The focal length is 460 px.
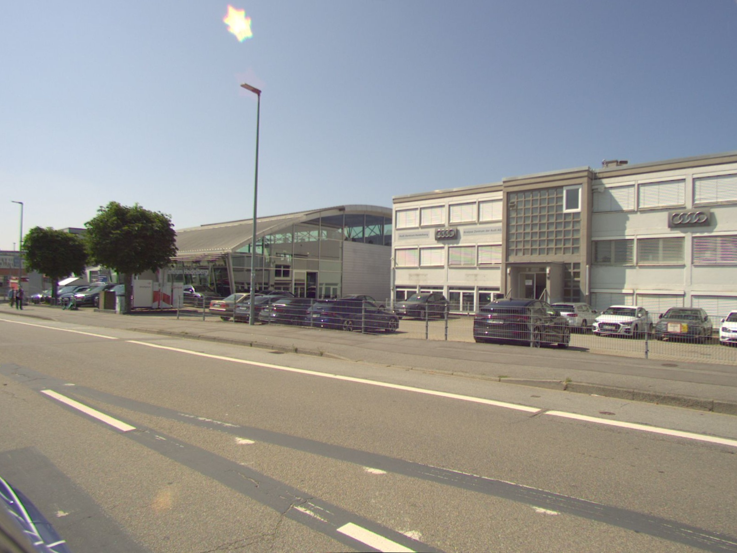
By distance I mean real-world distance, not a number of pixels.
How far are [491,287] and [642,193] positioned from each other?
10550mm

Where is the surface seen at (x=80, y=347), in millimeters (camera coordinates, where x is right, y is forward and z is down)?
(-7752, 12666, 1860)

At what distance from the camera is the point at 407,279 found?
36002 millimetres

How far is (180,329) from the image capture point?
61.3ft

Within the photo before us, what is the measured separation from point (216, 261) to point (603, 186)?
85.8 feet

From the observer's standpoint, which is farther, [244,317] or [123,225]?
[123,225]

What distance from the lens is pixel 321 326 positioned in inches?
685

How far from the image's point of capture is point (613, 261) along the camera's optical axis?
26289 millimetres

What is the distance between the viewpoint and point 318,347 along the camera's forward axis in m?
12.5

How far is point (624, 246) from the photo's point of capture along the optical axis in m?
25.9

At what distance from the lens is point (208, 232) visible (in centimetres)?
4831

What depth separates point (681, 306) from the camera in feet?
78.6

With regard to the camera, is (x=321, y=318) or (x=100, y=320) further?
(x=100, y=320)

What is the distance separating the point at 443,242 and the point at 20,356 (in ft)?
89.0

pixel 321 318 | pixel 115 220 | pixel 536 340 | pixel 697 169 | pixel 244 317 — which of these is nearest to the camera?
pixel 536 340

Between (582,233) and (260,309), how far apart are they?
61.9 ft

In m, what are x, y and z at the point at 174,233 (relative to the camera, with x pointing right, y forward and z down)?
(-12.44, 29.93, -2.68)

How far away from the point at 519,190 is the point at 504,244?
343cm

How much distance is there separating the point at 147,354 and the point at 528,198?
1062 inches

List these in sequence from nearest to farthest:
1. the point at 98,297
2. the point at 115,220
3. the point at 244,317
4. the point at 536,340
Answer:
the point at 536,340, the point at 244,317, the point at 115,220, the point at 98,297

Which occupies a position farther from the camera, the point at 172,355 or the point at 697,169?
the point at 697,169

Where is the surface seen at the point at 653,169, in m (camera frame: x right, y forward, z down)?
(15.81, 24.93, -5.76)

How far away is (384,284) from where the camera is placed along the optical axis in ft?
162
